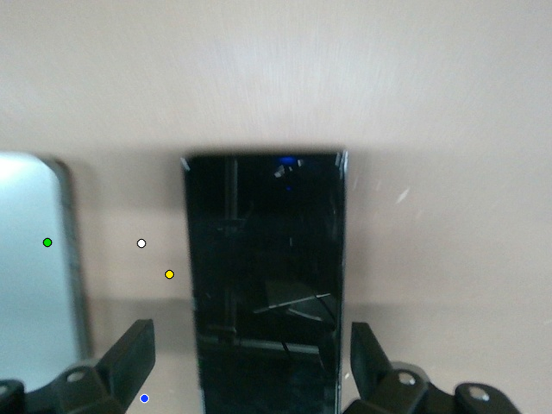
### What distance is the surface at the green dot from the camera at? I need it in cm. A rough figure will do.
16

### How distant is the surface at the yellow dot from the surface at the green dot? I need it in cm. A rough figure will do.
6

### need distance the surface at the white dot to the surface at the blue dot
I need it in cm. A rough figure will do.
9

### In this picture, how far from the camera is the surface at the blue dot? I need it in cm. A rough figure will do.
18

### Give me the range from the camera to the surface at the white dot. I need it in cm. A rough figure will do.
16

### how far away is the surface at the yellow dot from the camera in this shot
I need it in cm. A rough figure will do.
17

